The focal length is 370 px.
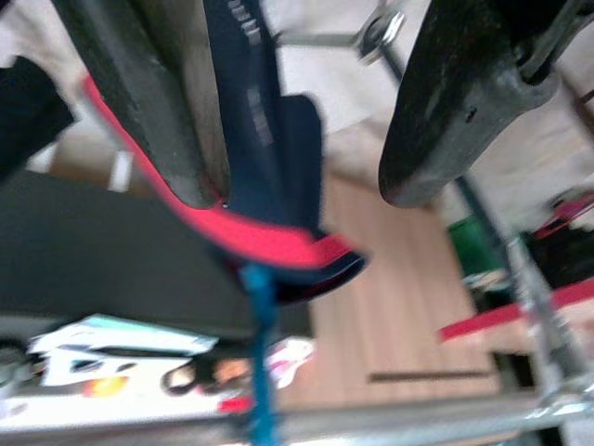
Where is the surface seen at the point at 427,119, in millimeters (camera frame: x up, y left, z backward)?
(21, -25, -71)

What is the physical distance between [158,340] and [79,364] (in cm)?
18.0

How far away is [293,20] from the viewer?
0.795m

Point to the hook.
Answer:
(260, 373)

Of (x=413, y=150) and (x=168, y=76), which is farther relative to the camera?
(x=413, y=150)

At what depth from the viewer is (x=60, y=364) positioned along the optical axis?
0.795m

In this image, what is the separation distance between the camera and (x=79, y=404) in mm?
963

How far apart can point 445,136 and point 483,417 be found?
0.183m

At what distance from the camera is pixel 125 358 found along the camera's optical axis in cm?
82.0

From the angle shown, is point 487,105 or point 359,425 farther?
point 359,425

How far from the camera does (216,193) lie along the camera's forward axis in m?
0.090

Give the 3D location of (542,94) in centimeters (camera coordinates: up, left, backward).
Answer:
(2.2, -4.1, -6.1)

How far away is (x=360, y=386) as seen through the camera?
86.2 centimetres

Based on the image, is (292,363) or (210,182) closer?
(210,182)

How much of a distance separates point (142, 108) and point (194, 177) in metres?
0.020

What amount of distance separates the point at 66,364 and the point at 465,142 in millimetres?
949

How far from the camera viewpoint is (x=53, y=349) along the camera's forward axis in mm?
740

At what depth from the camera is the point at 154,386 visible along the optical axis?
1.004 metres
